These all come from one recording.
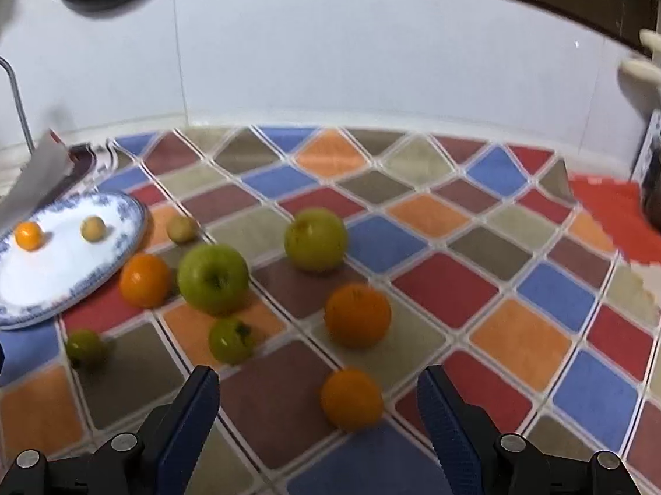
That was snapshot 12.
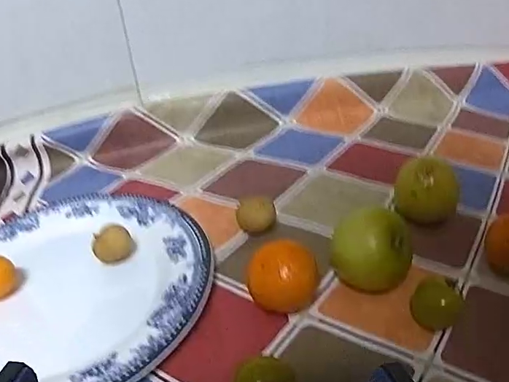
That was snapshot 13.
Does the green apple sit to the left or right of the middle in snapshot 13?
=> right
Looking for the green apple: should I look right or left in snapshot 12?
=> left
